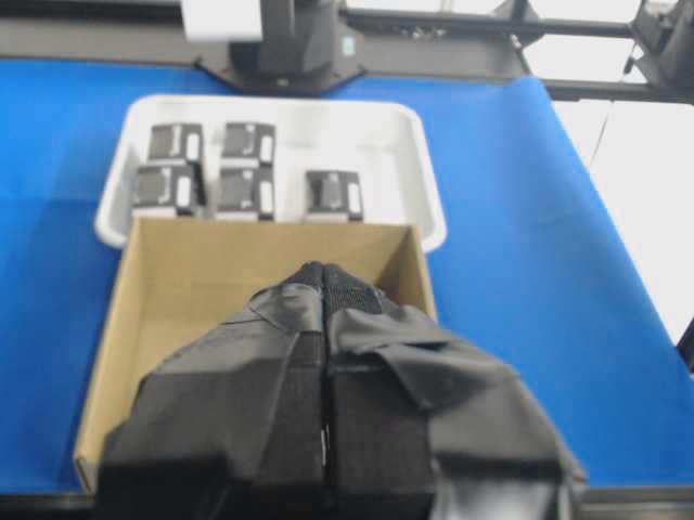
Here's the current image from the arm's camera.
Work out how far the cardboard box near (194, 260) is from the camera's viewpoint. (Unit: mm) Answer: 574
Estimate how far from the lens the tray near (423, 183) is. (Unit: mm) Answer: 669
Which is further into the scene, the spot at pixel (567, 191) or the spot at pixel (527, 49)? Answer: spot at pixel (527, 49)
